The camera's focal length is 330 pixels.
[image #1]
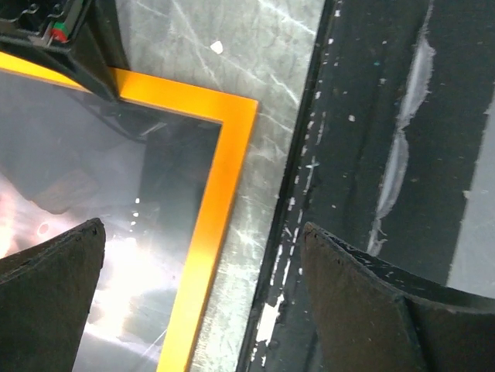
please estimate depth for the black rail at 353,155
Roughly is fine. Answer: 10 inches
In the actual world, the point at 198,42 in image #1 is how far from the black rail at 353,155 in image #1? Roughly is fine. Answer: 6 inches
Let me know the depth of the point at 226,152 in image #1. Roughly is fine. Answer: 10 inches
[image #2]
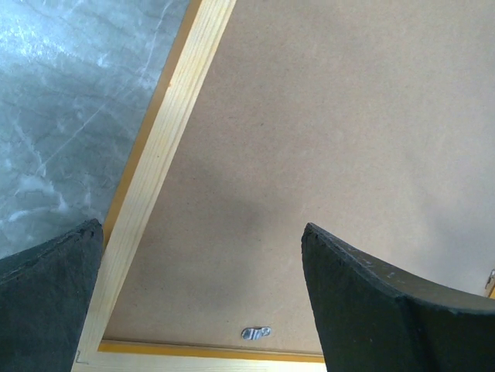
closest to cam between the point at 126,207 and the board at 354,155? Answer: the point at 126,207
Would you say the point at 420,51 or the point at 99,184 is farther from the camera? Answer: the point at 420,51
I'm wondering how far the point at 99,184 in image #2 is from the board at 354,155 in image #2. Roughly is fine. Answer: 6 inches
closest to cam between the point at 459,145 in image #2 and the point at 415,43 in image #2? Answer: the point at 415,43 in image #2
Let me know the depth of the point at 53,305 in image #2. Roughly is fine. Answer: 4 inches
